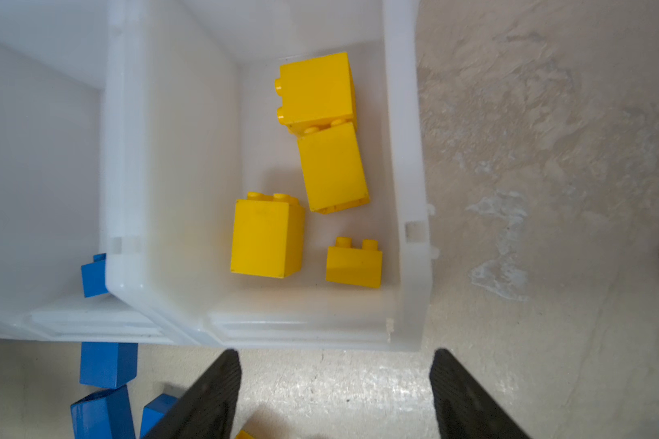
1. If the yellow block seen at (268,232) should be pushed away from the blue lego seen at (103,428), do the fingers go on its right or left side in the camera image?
Left
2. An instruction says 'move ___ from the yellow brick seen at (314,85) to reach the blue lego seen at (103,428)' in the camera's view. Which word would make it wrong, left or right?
Right
